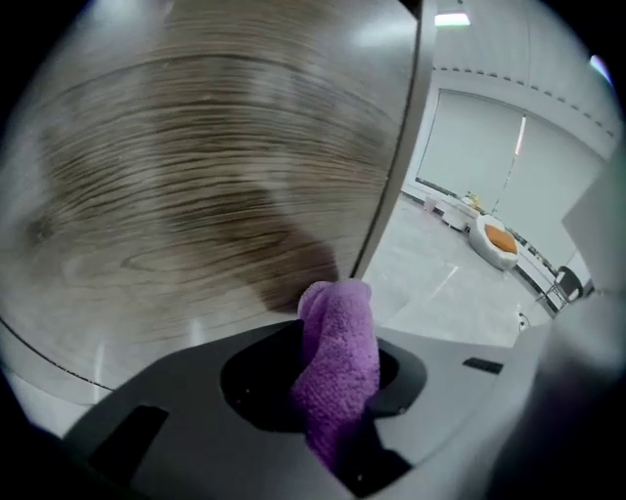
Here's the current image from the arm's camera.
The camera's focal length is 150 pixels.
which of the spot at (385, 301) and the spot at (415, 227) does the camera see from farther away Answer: The spot at (415, 227).
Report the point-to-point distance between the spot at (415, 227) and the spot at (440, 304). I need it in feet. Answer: Approx. 3.8 feet.
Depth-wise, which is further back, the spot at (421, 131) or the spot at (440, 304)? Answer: The spot at (421, 131).
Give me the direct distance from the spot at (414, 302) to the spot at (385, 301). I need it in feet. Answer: Approx. 0.6 feet.
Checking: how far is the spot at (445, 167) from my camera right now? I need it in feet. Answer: Approx. 7.1 feet.
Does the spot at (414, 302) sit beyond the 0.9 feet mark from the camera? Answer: Yep.
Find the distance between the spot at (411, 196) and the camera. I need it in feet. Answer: Approx. 9.4 feet.
